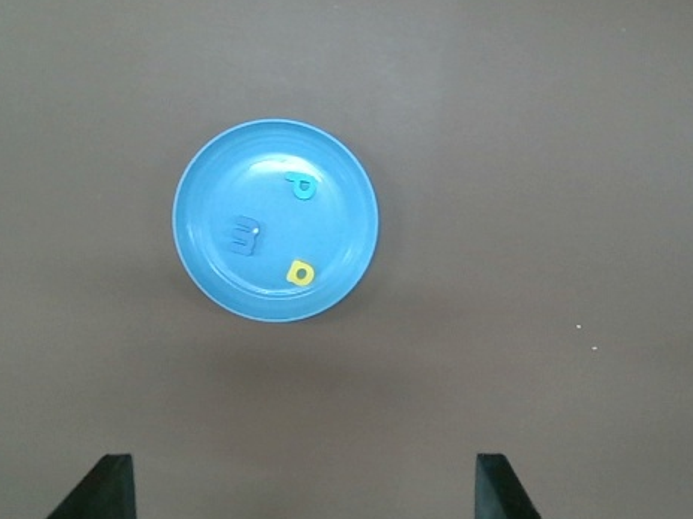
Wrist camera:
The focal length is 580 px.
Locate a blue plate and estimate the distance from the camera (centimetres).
<344, 181>, 56.9 centimeters
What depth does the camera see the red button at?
I don't see any red button in this image.
